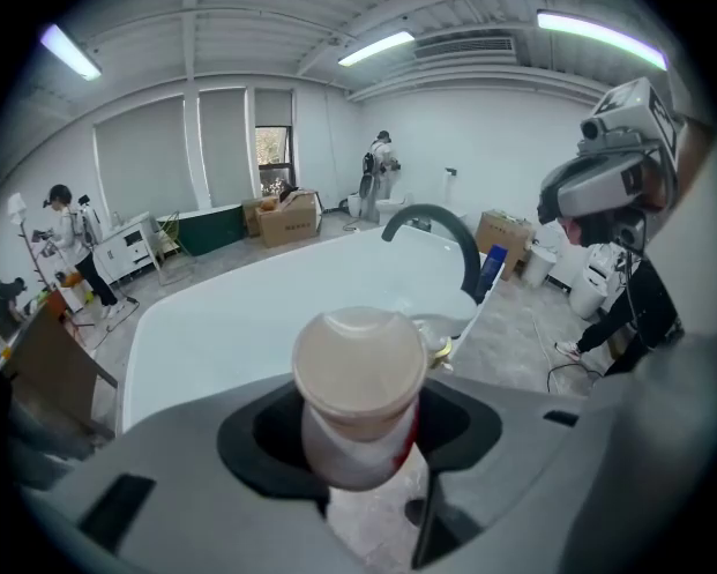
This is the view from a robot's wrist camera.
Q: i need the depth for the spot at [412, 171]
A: about 291 cm
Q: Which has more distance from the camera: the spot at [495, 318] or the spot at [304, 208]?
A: the spot at [304, 208]
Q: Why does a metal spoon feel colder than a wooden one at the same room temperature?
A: Metal conducts heat away from your hand faster than wood does.
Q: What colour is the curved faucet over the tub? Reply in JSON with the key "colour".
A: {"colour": "dark grey"}
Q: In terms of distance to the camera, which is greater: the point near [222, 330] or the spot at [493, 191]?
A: the spot at [493, 191]
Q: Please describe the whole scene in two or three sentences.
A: A gripper in the foreground holds a pale container, with a large white tub and a dark curved faucet just beyond it. Around the room there are cardboard boxes, a white cabinet and people wearing gear on their backs. Tall windows with mostly lowered blinds line one wall, and bright strip lights hang from the ceiling.
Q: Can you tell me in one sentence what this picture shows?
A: A wide, fisheye view from a gripper holding a pale container with a round top in front of a white tub, in a white-walled room where several people are working.
